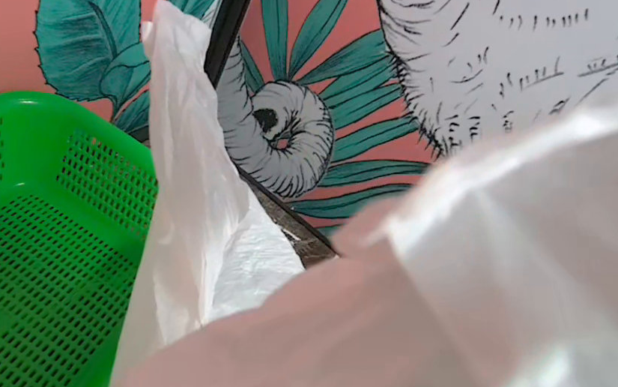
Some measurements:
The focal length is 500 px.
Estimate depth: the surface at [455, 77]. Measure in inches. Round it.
26 inches.
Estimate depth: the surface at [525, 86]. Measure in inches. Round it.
25 inches.
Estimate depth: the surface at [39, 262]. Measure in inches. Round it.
18 inches.
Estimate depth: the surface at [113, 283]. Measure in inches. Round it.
19 inches.
